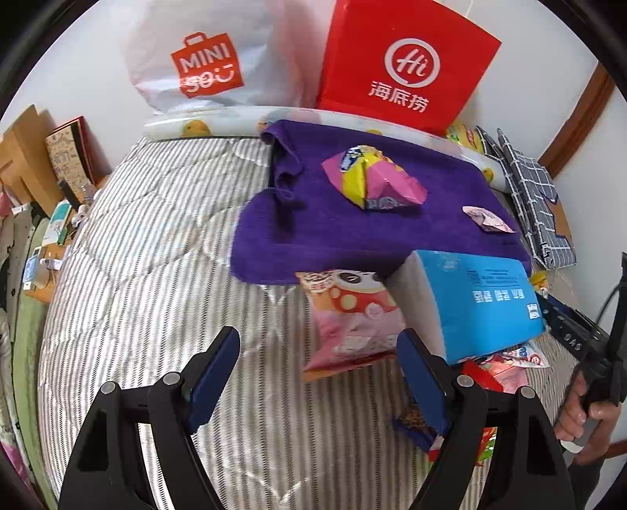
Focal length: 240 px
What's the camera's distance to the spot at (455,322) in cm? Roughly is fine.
14
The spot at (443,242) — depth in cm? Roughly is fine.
25
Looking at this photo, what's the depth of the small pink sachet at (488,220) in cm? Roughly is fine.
26
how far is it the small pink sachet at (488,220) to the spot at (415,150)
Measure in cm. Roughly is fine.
15
